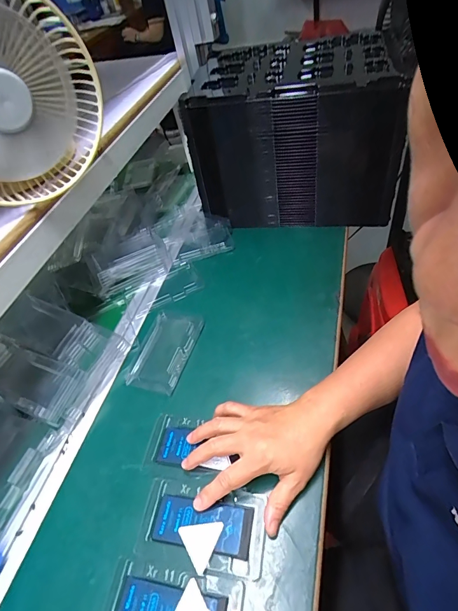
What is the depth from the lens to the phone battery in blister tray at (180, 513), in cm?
37.4
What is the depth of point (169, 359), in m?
0.526
